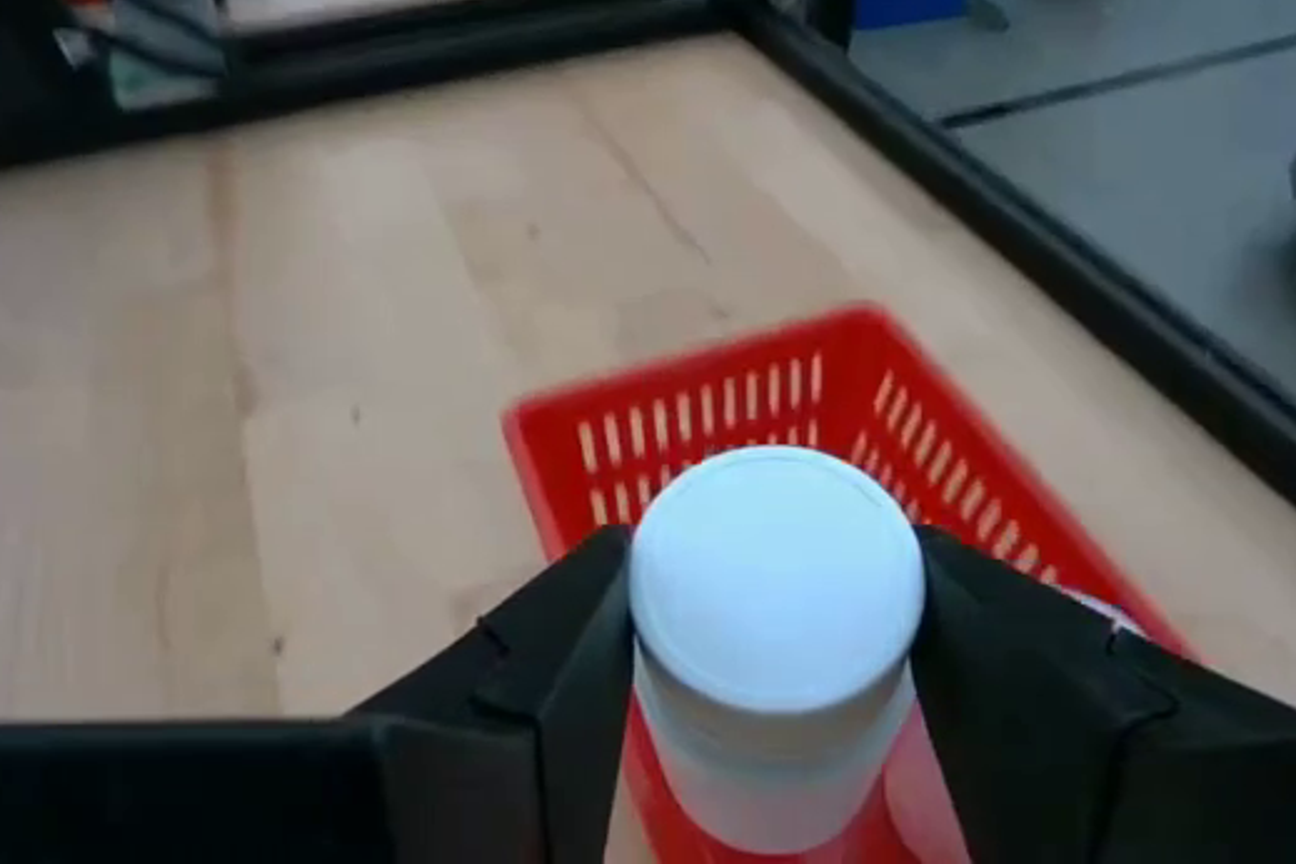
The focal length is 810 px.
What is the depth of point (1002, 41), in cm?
247.0
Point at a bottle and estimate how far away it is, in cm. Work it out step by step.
Position in the image: (777, 580)
Endpoints: (638, 650), (907, 650)
Apparent size = 907 - 638 = 269 px
True size ~ 3.0 cm
Depth = focal length * true size / apparent size = 810 * 3.0 / 269 = 9.0 cm
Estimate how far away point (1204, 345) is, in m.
0.283
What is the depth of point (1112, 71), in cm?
234.2
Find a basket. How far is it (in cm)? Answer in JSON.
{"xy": [827, 385], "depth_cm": 23.9}
